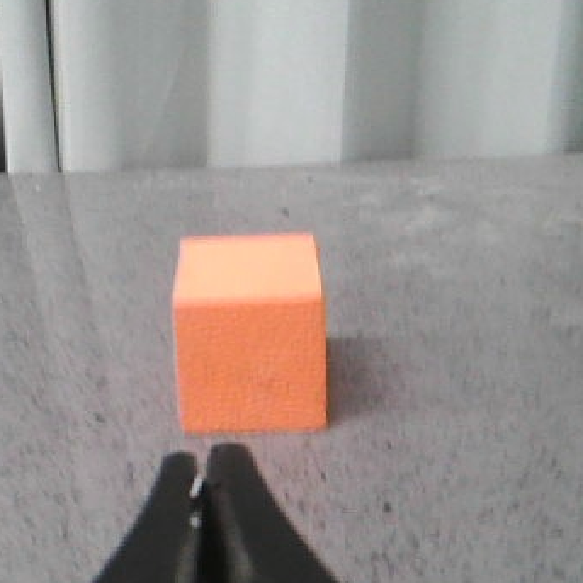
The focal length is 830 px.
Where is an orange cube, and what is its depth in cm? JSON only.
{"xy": [250, 340], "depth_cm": 32.4}
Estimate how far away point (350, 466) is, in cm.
32.0
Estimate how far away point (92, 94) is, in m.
0.664
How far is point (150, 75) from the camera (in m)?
0.670
